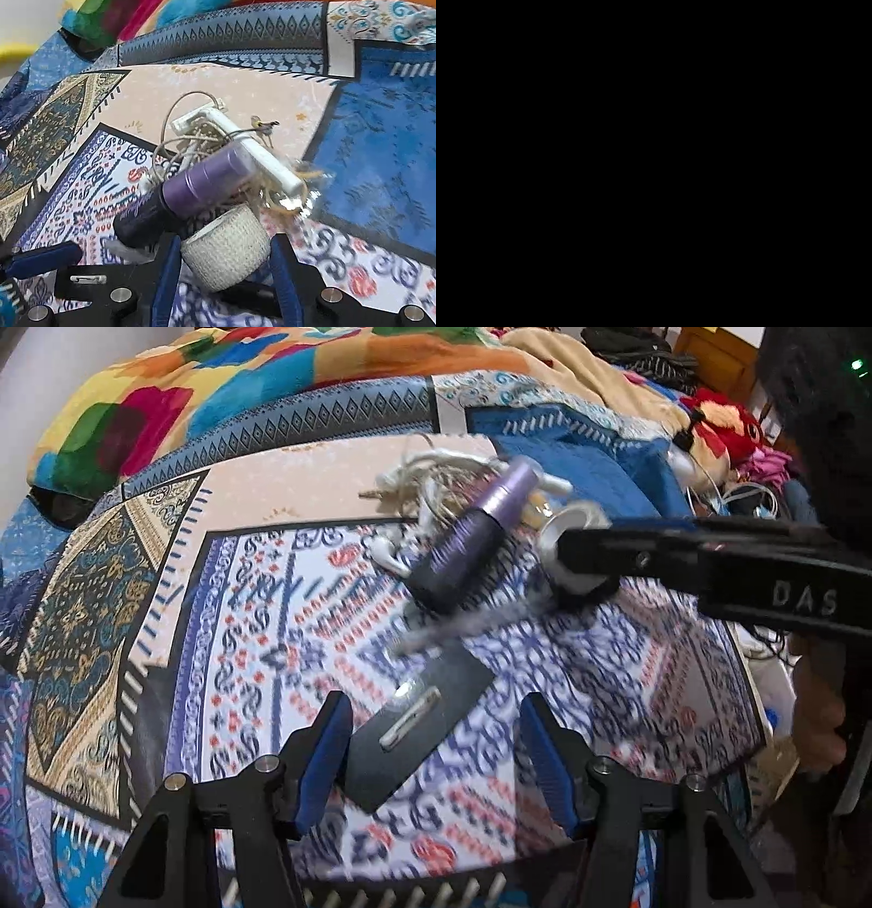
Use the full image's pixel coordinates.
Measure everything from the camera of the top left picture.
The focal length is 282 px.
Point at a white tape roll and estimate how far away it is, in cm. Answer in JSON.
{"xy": [225, 252], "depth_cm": 10.8}
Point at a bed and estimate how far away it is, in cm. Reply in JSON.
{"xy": [434, 163], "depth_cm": 13.3}
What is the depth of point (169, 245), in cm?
10.7
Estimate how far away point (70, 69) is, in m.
0.576
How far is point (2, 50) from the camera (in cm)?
80.9
